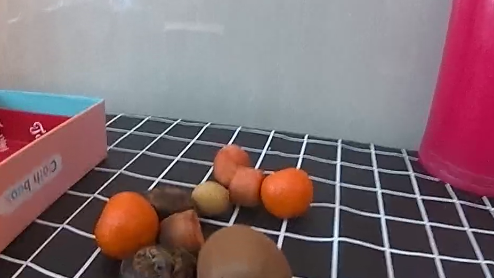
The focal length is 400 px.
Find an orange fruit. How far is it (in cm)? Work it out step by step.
Pixel: (285, 191)
Edges: (261, 201), (312, 186)
Size in pixels = √((312 - 261)² + (201 - 186)²) = 53 px
Actual size ≈ 3.9 cm
Depth = focal length × actual size / size in pixels = 400 × 3.9 / 53 = 29.4 cm
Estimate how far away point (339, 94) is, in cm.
47.9
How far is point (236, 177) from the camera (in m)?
0.300
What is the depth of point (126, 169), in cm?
34.1
